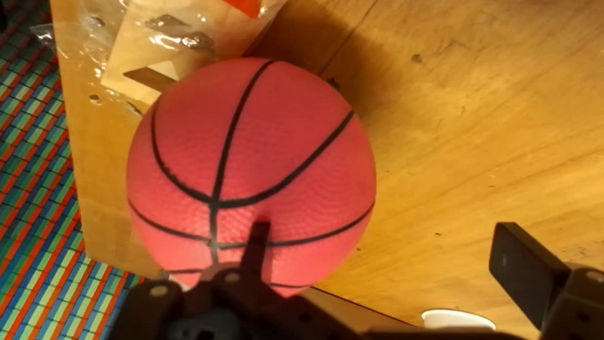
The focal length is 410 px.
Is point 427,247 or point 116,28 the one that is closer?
point 116,28

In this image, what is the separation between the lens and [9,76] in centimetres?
105.3

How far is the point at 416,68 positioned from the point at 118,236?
51.7 centimetres

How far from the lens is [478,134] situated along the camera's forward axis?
22.8 centimetres

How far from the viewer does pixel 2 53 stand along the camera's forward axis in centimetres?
106.9

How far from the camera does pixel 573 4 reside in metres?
0.156

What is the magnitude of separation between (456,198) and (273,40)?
169 millimetres

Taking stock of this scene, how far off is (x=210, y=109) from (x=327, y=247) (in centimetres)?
7.3

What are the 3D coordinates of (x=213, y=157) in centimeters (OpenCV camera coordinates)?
(-3.3, -0.4, 15.3)

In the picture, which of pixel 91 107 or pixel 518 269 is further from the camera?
pixel 91 107

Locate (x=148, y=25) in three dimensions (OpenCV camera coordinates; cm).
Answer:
(-7.3, -6.9, 19.8)

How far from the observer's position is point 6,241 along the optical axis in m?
0.921

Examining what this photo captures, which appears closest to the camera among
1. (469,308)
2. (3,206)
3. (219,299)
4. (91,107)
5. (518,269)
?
(219,299)

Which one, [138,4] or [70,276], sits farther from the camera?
[70,276]

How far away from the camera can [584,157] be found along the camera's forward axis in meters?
0.222

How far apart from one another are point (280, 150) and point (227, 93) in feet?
0.105

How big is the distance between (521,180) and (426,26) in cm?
13.0

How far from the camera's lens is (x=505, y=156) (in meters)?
0.237

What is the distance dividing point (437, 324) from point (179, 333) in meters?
0.473

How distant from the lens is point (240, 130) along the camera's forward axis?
0.155 m

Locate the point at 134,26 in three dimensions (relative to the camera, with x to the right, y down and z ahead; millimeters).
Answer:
(-81, -69, 201)

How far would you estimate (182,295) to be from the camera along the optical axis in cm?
10.8

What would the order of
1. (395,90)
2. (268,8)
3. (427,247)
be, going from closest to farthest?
(268,8) → (395,90) → (427,247)
